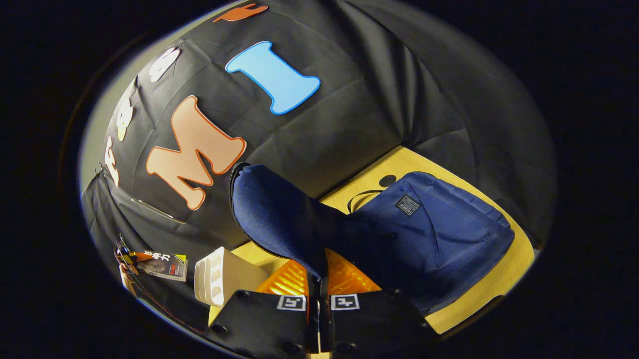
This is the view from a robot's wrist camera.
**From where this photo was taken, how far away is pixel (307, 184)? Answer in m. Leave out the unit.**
0.501

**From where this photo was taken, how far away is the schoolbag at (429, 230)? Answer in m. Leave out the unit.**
0.212

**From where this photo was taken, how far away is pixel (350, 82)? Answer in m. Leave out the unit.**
0.358

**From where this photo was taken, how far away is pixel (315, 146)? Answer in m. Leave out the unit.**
0.441

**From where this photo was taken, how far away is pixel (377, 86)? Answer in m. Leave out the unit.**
0.371

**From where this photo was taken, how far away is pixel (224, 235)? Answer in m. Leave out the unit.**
0.584

